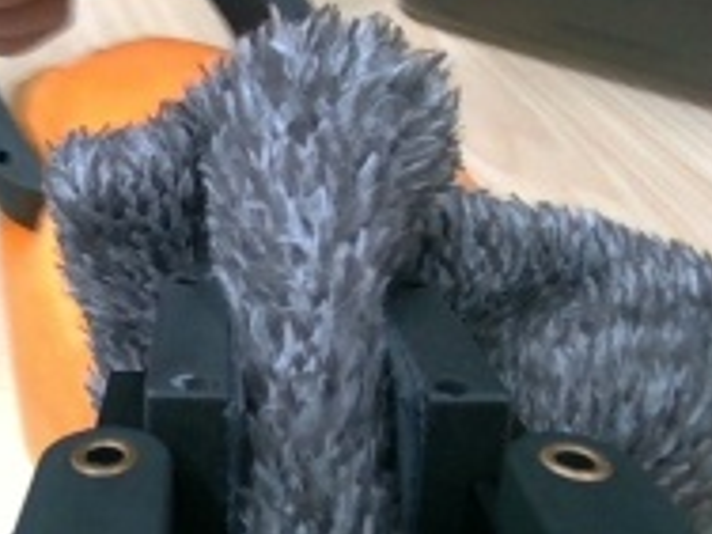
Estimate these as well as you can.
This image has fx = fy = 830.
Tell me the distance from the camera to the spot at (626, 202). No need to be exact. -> About 12 inches.
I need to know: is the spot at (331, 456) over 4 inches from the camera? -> No.
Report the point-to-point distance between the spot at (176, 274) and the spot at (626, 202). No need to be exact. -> About 9 inches.
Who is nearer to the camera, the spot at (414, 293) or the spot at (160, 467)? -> The spot at (160, 467).
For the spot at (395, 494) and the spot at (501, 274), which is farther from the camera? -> The spot at (501, 274).
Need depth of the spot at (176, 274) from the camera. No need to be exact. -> About 4 inches.
